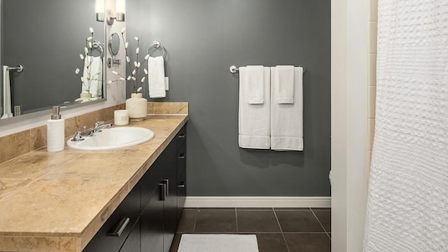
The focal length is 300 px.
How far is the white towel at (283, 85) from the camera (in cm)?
263.3
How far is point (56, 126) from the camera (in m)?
1.363
